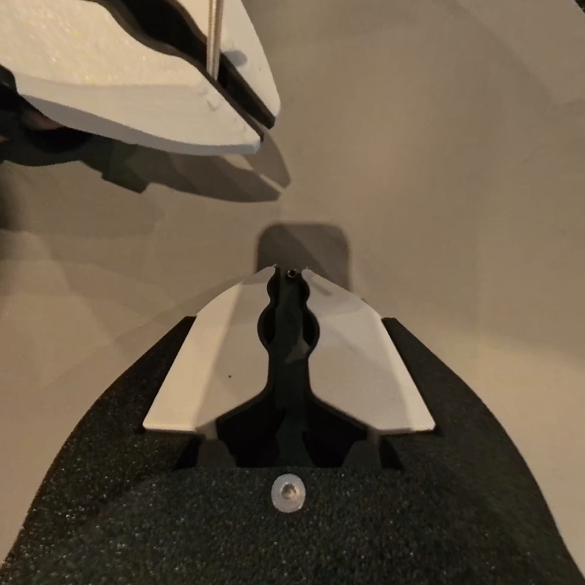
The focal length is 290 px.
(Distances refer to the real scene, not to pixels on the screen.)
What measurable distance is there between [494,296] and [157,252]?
0.177 meters

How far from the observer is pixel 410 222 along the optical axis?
162mm

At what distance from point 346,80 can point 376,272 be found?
128mm

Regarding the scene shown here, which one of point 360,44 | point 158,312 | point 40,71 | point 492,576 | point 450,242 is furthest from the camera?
point 360,44

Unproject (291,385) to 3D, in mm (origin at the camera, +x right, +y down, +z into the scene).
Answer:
(-1, 43, 134)

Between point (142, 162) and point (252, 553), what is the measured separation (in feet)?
0.577

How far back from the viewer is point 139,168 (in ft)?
0.511

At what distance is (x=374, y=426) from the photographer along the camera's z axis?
6.3 cm

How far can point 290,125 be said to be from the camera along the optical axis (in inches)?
6.76

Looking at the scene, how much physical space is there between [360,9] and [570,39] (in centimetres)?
15.4

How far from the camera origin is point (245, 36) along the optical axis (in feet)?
0.249

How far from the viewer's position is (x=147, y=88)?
69 mm

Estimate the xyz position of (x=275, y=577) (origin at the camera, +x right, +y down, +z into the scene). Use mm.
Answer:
(-2, 39, 39)

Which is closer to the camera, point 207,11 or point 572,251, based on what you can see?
point 207,11

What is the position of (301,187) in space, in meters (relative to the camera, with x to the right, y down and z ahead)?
(0.005, -0.059, 0.162)

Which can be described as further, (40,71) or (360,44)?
(360,44)

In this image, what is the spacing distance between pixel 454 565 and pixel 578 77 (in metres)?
0.302

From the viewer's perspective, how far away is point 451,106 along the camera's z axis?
7.33 inches

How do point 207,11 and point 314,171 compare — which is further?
point 314,171

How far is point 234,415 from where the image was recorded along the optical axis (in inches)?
2.53

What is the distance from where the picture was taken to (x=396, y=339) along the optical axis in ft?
0.283

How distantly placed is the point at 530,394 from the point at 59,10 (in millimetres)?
216

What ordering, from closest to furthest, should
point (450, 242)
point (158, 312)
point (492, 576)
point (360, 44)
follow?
1. point (492, 576)
2. point (158, 312)
3. point (450, 242)
4. point (360, 44)
